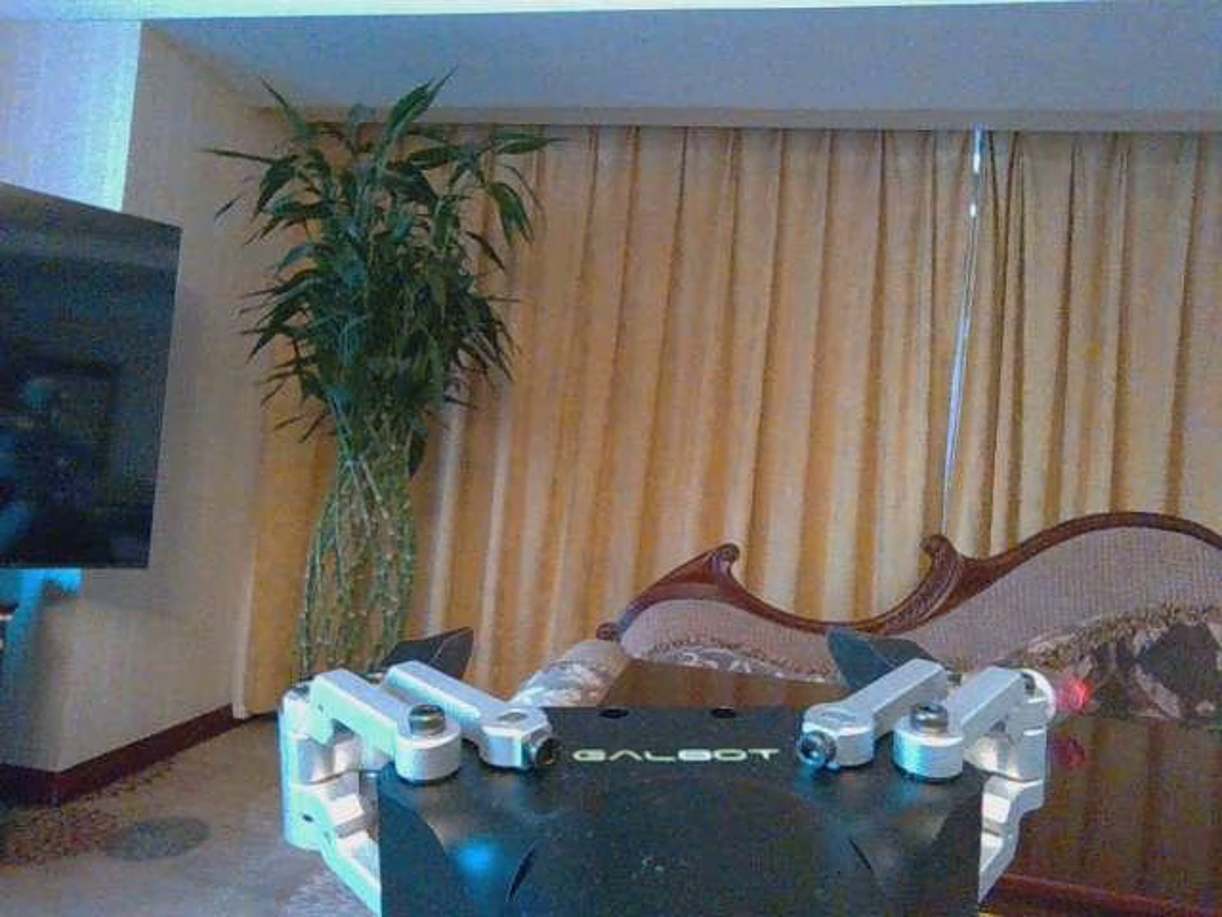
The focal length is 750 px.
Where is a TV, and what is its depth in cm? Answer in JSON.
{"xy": [86, 272], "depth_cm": 192.8}
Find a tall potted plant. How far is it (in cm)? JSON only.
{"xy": [384, 316], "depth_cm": 204.5}
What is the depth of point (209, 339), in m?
2.572
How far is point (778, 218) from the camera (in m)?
2.649
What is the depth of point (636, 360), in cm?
270.2
